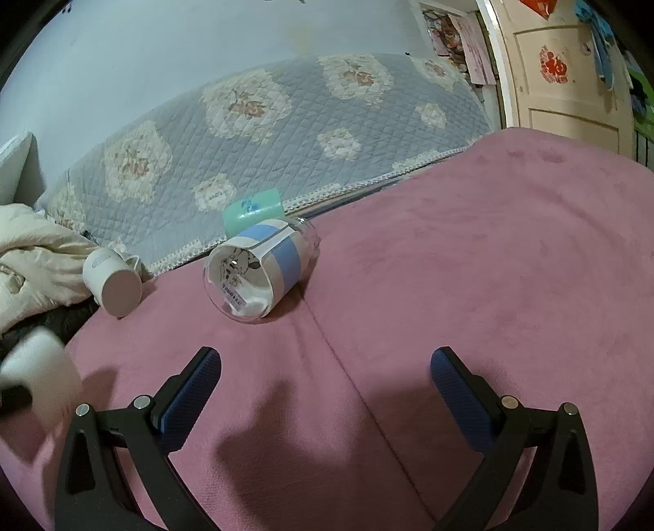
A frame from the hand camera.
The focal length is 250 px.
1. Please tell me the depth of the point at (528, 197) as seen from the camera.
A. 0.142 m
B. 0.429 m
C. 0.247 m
C.
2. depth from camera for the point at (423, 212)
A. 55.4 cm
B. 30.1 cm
B.
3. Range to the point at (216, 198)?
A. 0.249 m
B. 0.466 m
B.
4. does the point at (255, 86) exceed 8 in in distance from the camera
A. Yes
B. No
A.
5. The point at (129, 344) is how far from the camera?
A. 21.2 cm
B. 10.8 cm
A.
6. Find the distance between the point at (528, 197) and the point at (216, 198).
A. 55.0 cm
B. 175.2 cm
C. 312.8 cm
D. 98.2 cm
A.
